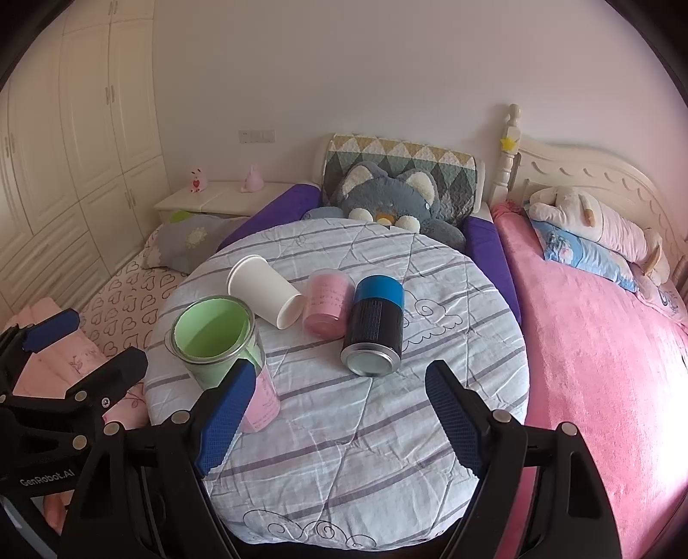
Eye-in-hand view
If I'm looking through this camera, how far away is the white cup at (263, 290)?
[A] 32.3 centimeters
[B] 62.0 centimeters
A
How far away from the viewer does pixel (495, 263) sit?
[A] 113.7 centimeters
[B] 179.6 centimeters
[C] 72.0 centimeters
C
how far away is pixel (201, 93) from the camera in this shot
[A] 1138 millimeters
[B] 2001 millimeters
A
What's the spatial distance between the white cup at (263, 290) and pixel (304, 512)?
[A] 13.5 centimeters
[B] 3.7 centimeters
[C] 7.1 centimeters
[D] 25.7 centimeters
D
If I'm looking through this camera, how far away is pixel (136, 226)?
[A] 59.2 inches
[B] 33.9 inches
A
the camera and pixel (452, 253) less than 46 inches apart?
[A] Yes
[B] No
A
